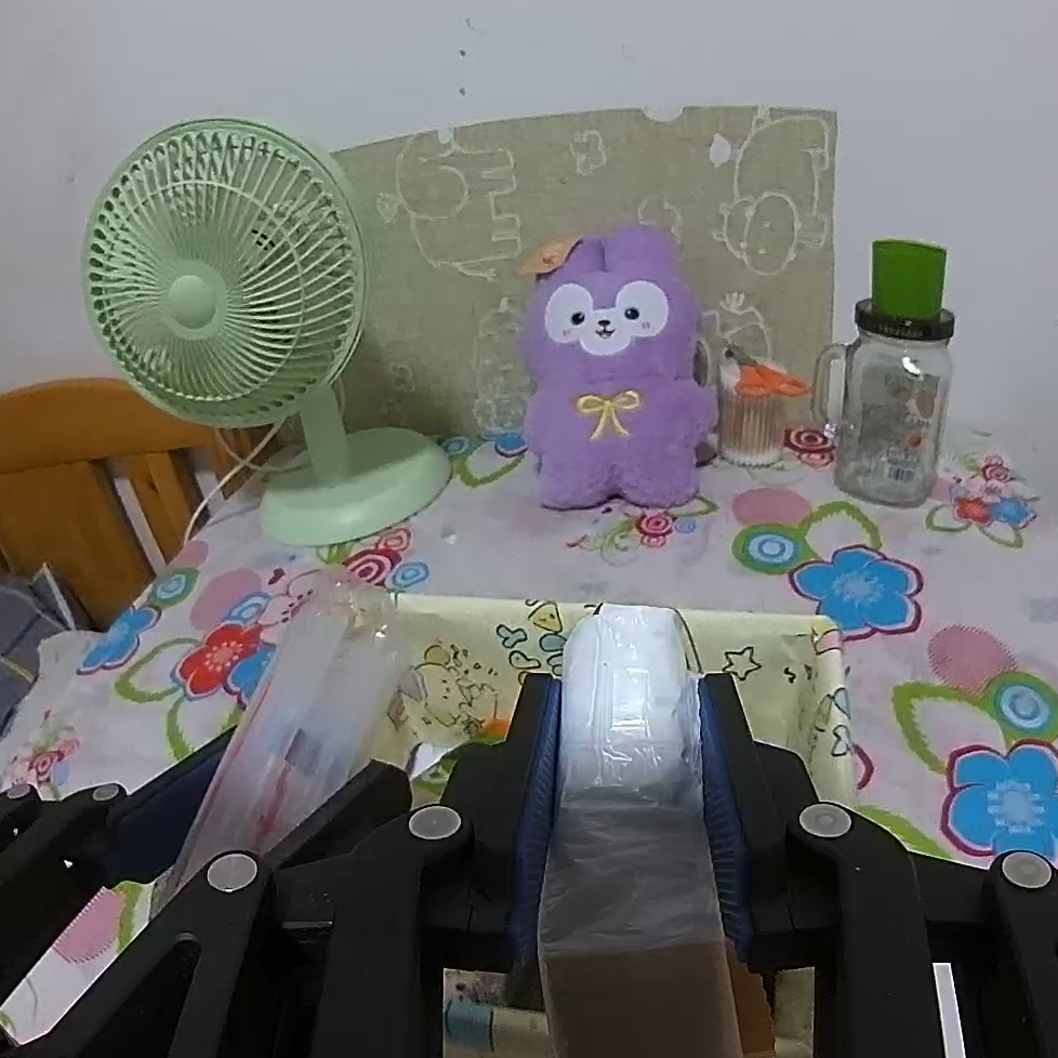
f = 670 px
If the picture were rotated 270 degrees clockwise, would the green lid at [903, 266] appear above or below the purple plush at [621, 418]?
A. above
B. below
A
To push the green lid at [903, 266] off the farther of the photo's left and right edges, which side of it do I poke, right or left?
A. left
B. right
B
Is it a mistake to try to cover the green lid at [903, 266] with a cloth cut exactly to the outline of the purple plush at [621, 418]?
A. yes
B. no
B
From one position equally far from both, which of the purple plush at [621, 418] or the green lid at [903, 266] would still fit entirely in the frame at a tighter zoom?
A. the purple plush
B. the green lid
B
